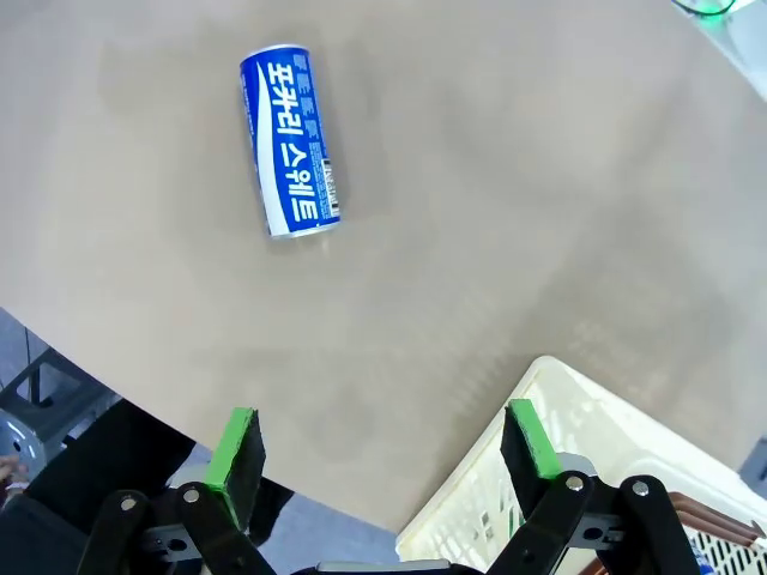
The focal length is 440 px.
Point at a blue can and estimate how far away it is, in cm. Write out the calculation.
Position in the image: (290, 141)
Edge pixels: (253, 148), (323, 134)
Apparent span = sqrt((323 - 253)^2 + (148 - 134)^2) = 71 px
Real span: about 4.7 cm
Distance = focal length * real span / apparent span = 440 * 4.7 / 71 = 29.1 cm
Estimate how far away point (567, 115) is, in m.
0.31
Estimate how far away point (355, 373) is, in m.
0.36
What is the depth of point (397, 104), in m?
0.31
